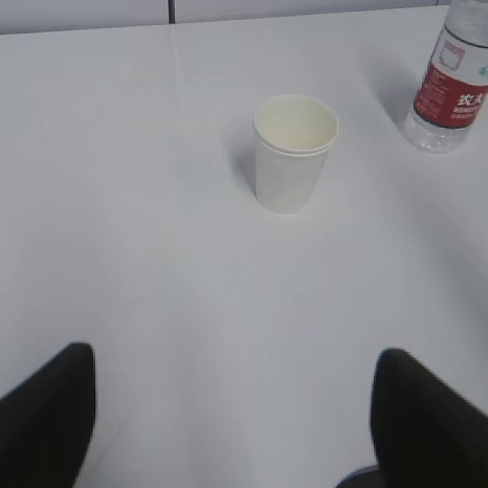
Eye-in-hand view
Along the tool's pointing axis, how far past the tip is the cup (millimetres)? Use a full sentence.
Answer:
The axial distance from the jaws to the cup is 282 mm.
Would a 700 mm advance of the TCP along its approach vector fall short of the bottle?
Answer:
No
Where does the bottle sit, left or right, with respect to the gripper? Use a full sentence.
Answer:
To line up with the bottle, the gripper must shift right.
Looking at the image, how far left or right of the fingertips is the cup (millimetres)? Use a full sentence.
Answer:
I need to move sideways to line up with the cup, and the move is 45 mm right.
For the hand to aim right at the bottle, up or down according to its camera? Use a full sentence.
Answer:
For the fingers to point right at the bottle, the wrist-cam view says move up.
